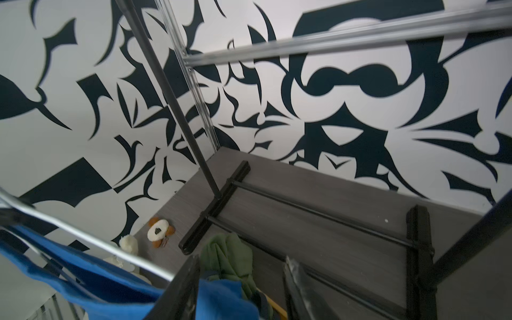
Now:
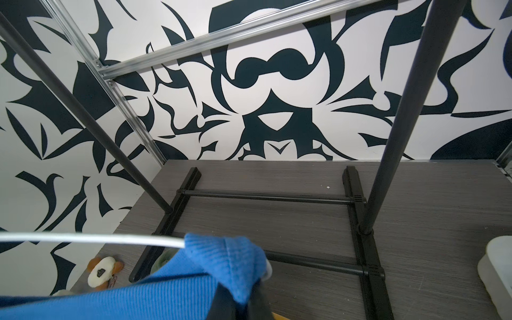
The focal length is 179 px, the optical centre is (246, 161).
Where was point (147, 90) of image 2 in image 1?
[219, 81]
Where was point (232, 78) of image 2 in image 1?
[304, 84]
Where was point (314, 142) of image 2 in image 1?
[380, 166]
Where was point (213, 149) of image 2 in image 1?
[266, 147]
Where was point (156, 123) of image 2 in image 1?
[219, 112]
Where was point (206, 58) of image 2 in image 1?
[282, 60]
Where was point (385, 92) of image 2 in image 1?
[496, 133]
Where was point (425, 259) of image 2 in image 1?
out of view
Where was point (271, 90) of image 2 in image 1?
[344, 103]
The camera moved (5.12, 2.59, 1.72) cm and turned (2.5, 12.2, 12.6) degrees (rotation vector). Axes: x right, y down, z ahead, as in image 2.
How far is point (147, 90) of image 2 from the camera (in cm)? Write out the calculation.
In image 1: (219, 81)
Lens distortion: small, but non-square pixels can throw off triangulation
Estimated depth: about 64.9 cm
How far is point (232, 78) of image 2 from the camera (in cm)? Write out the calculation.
In image 1: (304, 84)
Lens distortion: small, but non-square pixels can throw off triangulation
Estimated depth: about 54.2 cm
